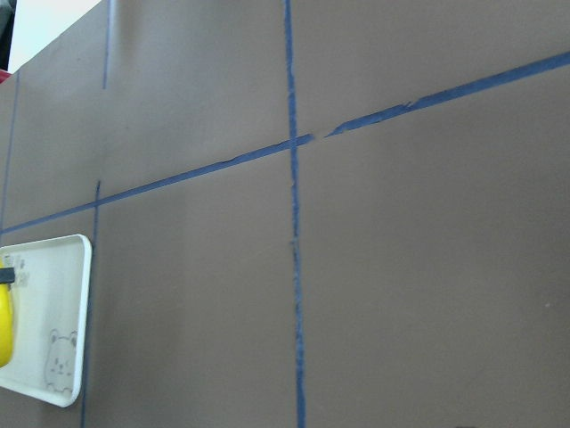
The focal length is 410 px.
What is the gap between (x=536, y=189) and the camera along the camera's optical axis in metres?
0.306

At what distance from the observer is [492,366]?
12.06 inches

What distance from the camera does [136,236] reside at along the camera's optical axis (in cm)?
60.0

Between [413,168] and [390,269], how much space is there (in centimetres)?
9.1

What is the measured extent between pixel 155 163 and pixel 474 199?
0.438 metres

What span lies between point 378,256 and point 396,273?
0.022 m

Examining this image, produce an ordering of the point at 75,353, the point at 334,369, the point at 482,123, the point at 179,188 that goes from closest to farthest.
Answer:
the point at 482,123, the point at 334,369, the point at 179,188, the point at 75,353

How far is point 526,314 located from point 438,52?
23.0 centimetres

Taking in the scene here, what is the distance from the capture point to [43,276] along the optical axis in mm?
756

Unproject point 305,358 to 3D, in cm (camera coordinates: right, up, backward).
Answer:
(1.8, -14.3, -40.3)

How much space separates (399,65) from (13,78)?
100.9 centimetres

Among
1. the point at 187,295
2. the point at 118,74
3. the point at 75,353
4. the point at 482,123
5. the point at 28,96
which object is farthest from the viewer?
the point at 28,96

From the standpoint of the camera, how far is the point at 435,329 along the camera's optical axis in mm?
334

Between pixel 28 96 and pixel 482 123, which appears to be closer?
pixel 482 123

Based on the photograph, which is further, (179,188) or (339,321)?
(179,188)

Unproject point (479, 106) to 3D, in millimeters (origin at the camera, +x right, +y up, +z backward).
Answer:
(159, 87, -339)

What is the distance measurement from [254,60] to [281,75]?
0.055m

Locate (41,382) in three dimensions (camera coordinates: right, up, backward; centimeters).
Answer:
(-41.8, -29.1, -70.1)

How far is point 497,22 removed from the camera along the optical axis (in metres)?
0.340

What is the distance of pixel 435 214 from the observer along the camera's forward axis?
1.141ft

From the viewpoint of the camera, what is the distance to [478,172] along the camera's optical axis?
0.332 metres

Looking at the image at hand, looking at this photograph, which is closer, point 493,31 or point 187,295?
point 493,31

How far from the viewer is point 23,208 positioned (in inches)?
33.83
